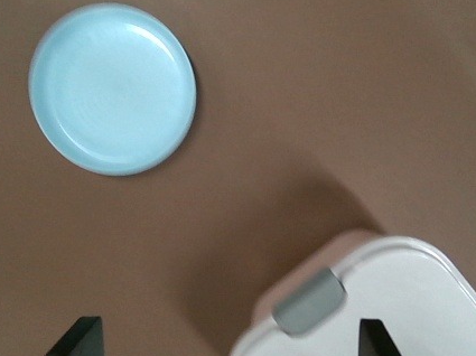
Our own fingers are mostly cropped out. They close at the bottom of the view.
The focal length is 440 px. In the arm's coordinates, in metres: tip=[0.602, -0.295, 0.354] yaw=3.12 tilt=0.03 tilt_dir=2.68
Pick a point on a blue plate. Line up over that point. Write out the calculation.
Blue plate: at (112, 89)
Going straight down, the gripper lands at: (242, 200)
Offset right in the image ≈ -0.146 m
Offset up in the image ≈ 0.133 m
Image right, in the arm's axes = (cos(yaw), sin(yaw)) = (cos(3.12), sin(3.12)) = (-1.000, 0.022)
Image up, in the arm's axes = (-sin(yaw), cos(yaw)) = (-0.022, -1.000)
Move = offset right · image right + offset up · image up = -0.146 · (-1.000, 0.022) + 0.133 · (-0.022, -1.000) = (0.143, -0.136) m
New position = tip + move = (0.602, -0.295) + (0.143, -0.136) = (0.745, -0.431) m
Length of the move = √(0.143² + (-0.136)²) = 0.197 m
Lined up already (within 0.02 m)? 0.197 ≥ 0.02, so no
